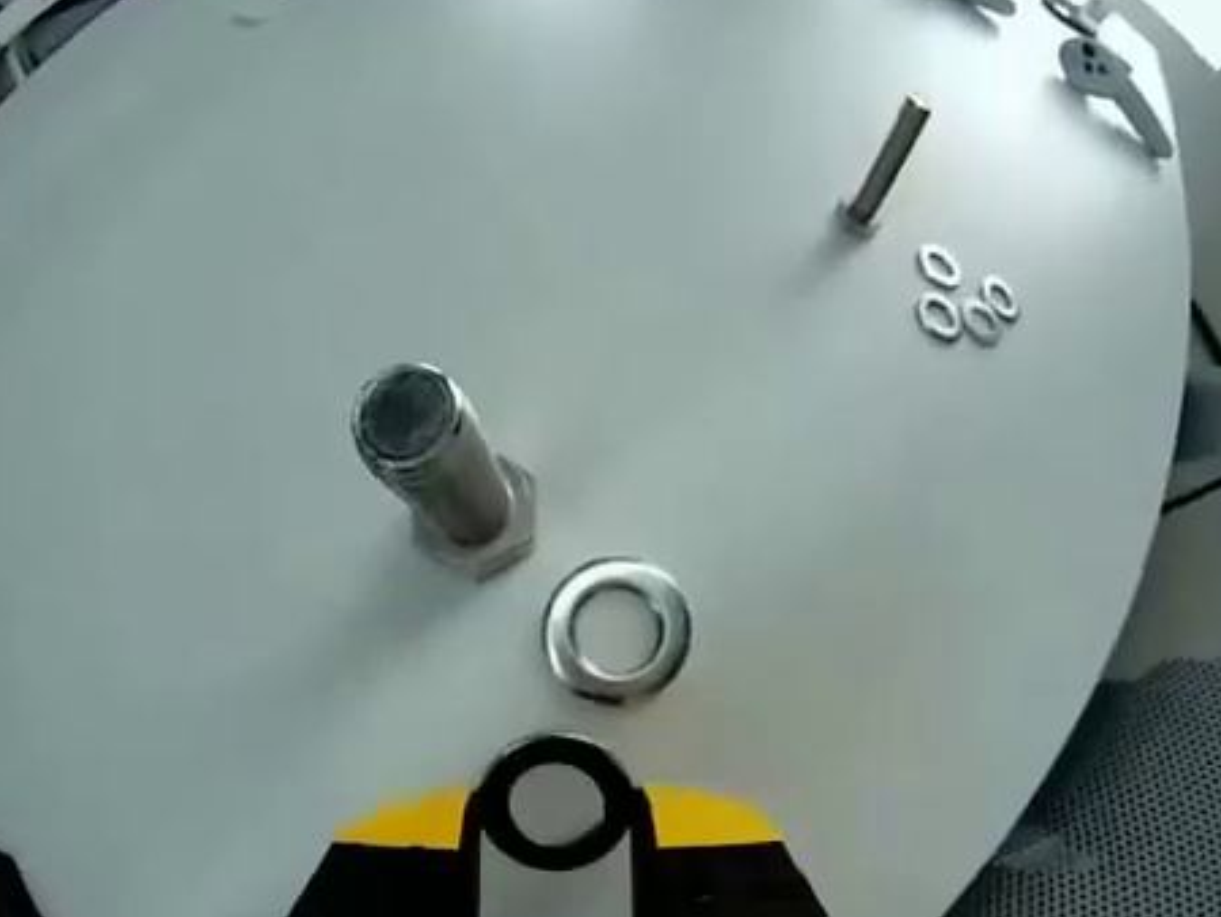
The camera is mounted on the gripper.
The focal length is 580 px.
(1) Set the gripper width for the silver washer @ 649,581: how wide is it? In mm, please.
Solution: I'd put it at 37 mm.
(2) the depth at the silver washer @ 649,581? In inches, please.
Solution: The silver washer @ 649,581 sits about 5.7 in away.
